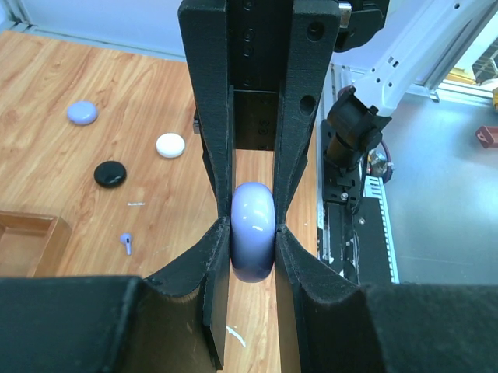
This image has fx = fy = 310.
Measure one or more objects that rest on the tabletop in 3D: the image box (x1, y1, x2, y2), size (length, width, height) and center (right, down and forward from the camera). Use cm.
black round object: [94, 161, 127, 188]; [4.7, 4.3, 1.9]; [-22.3, -1.6, 49.3] cm
lavender round object: [68, 101, 98, 126]; [4.6, 4.4, 2.1]; [-30.2, -13.0, 55.6] cm

